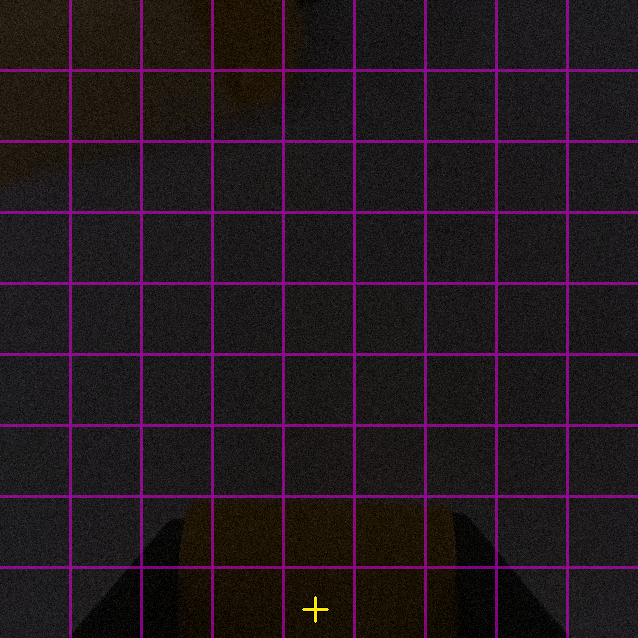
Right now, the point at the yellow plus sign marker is 0.02 m from the gripper tips.
